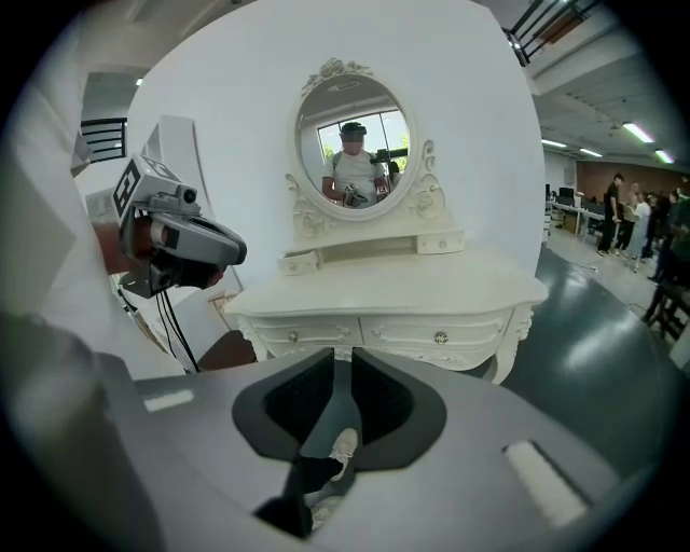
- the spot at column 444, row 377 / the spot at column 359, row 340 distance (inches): 15.9
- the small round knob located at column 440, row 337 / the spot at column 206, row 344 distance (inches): 48.5
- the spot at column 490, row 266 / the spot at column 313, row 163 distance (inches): 31.5
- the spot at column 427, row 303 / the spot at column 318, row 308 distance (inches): 10.4
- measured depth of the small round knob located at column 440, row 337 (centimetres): 34.9
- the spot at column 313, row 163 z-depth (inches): 25.7
